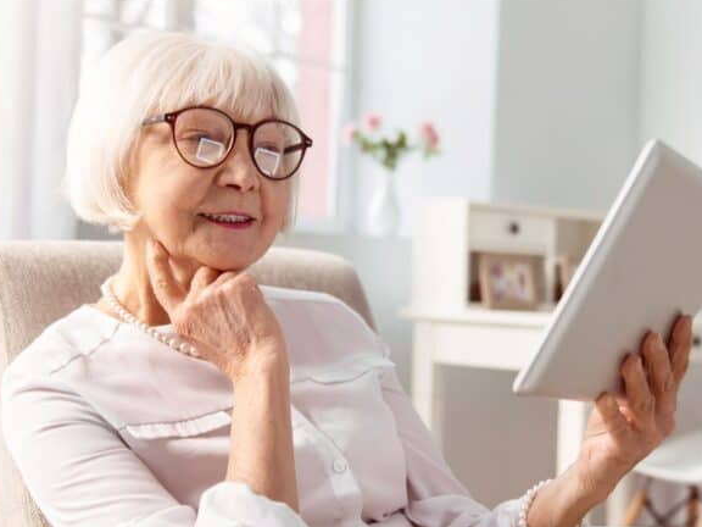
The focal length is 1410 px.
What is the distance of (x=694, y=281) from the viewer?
1422 millimetres

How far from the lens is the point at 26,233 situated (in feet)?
7.72

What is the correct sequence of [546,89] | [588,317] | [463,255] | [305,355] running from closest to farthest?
[588,317]
[305,355]
[463,255]
[546,89]

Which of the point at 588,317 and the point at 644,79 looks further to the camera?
the point at 644,79

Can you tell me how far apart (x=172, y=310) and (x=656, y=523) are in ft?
9.25

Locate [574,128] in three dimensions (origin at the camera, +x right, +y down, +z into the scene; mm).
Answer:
(639, -385, 4029)

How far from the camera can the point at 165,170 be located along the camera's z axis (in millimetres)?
1419

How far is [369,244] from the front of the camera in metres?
3.53

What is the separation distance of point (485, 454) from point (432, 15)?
1173 mm

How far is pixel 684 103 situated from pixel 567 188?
54 centimetres

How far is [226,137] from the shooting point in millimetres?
1443

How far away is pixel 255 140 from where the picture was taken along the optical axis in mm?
1455

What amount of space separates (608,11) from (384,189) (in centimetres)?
110

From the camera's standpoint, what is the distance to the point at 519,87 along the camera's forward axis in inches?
148

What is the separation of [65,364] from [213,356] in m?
0.15

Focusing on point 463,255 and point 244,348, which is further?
point 463,255

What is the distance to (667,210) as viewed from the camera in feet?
4.31

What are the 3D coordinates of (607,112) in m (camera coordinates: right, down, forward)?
(0.76, -0.45, 4.18)

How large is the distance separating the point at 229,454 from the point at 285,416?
87 mm

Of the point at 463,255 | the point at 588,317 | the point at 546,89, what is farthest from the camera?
the point at 546,89

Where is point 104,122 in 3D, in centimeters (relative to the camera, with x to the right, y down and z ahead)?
(-25, -14, 145)

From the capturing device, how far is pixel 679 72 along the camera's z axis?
14.0 ft

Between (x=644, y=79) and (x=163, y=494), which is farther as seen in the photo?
(x=644, y=79)
